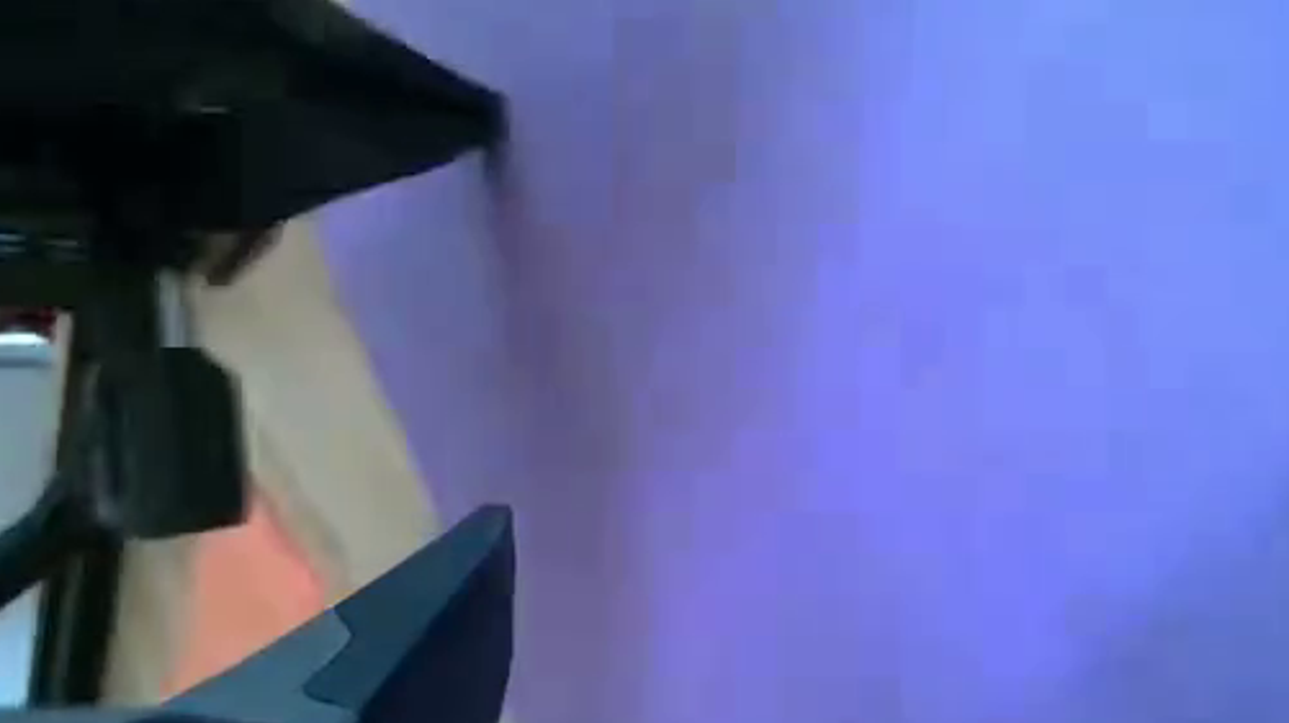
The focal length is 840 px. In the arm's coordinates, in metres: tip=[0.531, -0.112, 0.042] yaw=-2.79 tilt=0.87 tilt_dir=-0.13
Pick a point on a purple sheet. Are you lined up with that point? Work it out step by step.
Purple sheet: pixel (906, 322)
Spot straight below the gripper: (871, 514)
Gap right in the image ≈ 0.007 m
Gap up in the image ≈ 0.033 m
Image right, in the arm's axes = (cos(yaw), sin(yaw)) = (cos(-2.79), sin(-2.79)) = (-0.939, -0.344)
Image up, in the arm's axes = (-sin(yaw), cos(yaw)) = (0.344, -0.939)
Move = gap right × image right + gap up × image up = 0.007 × (-0.939, -0.344) + 0.033 × (0.344, -0.939) = (0.005, -0.033) m
Goal = tip + move = (0.531, -0.112) + (0.005, -0.033) = (0.536, -0.145) m
Distance to move = √(0.005² + (-0.033)²) = 0.033 m
Lined up (within 0.02 m)? 0.033 ≥ 0.02, so no
